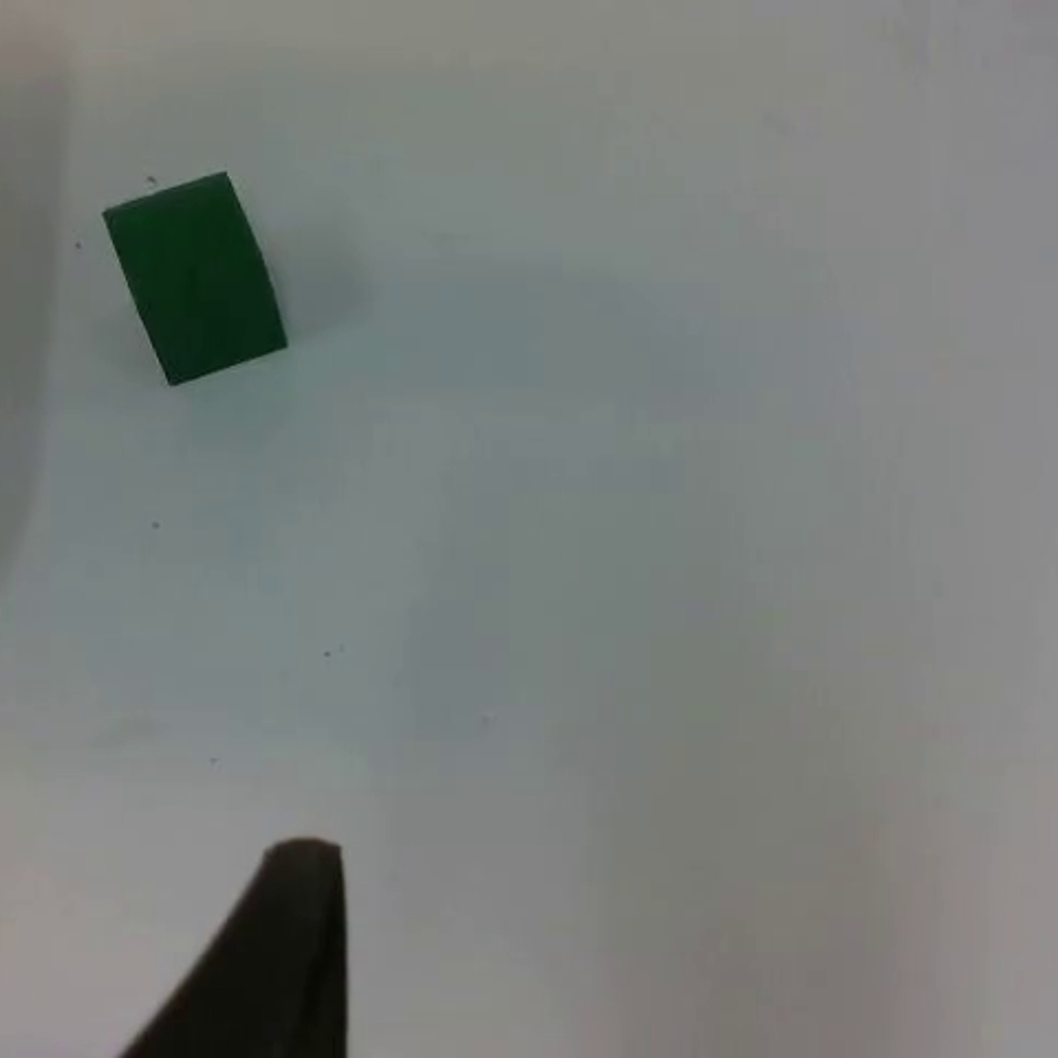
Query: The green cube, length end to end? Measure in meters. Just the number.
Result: 0.067
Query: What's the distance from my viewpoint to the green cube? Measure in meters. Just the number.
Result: 0.483
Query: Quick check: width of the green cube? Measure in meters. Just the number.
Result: 0.047
